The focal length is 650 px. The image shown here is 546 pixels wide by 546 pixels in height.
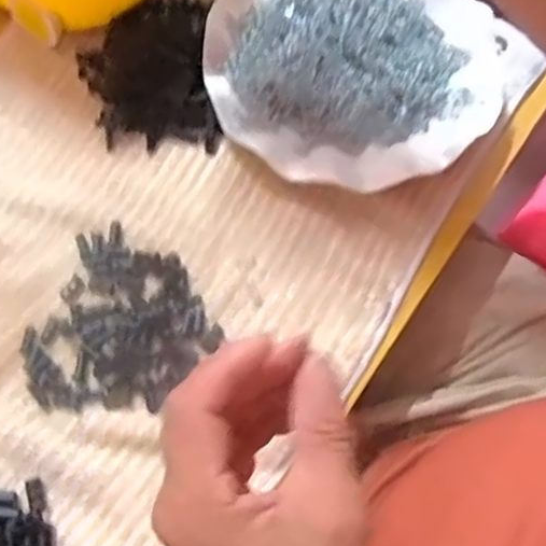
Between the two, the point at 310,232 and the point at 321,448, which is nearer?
the point at 321,448

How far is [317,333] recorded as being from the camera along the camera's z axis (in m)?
0.402

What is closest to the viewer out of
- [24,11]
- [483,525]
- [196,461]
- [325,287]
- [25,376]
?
[196,461]

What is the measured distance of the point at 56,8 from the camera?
44.1 centimetres

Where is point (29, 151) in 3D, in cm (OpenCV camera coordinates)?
(-16.2, -7.9, 43.4)

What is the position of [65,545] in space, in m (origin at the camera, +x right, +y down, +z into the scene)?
(-0.112, 0.147, 0.326)

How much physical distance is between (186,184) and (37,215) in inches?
3.82

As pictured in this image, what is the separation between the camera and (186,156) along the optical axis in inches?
17.28

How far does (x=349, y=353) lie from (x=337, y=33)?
0.697ft

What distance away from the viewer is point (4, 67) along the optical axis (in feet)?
1.531

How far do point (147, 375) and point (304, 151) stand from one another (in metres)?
0.171

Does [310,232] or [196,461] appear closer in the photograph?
[196,461]

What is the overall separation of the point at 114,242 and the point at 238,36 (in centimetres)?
16.0

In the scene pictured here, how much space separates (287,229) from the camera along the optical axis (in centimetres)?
42.3

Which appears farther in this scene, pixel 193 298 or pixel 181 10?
pixel 181 10

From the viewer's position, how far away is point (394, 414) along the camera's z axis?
0.434m

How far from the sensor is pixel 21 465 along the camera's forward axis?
1.128 feet

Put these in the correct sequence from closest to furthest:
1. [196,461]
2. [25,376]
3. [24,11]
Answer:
[196,461] < [25,376] < [24,11]

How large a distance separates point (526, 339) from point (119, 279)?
27.2 cm

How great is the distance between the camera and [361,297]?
1.345ft

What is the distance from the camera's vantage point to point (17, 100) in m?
0.455

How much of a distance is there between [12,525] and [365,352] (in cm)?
22.6

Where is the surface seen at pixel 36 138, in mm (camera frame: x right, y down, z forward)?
(-159, -88, 440)
